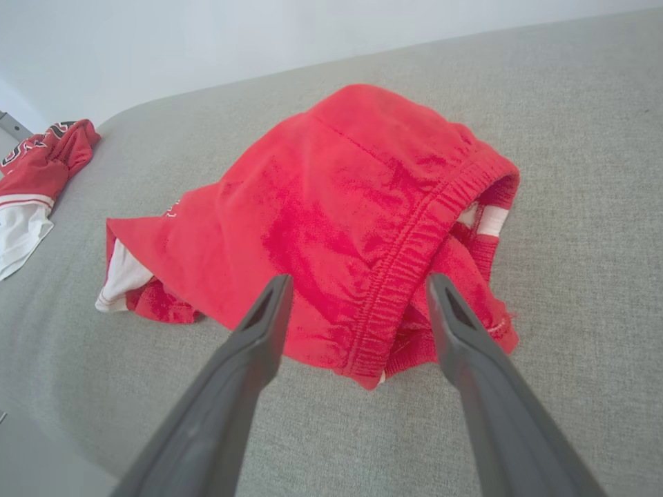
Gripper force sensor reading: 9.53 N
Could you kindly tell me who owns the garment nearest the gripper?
I'm sorry, but the photo can't show who owns that garment.
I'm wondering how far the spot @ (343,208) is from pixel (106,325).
10 inches
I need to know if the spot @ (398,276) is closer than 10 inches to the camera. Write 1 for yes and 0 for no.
1
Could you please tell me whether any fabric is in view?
Yes, there is fabric in view.
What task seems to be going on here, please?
Handling or folding clothing
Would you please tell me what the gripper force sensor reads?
The gripper force sensor reads 9.53 N.
